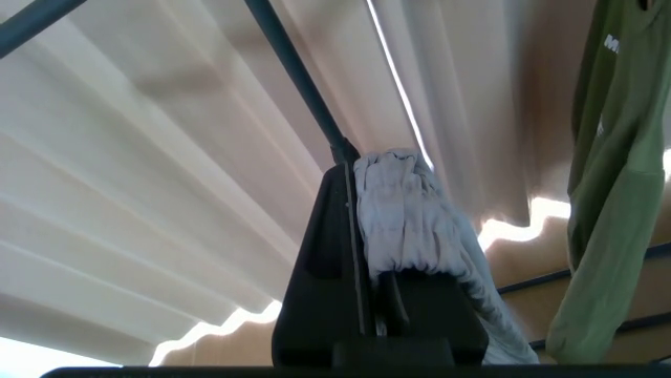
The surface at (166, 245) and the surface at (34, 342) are 0.70 m apart.
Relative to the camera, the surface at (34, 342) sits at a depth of 1.15 m.
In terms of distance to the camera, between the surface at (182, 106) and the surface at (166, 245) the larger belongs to the surface at (166, 245).
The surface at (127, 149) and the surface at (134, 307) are 0.68 m apart.
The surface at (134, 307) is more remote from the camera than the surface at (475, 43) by 0.53 m.
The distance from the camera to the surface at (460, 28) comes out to 0.57 m.
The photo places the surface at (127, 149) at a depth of 0.69 m.
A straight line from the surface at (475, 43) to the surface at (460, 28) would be 0.04 m long.
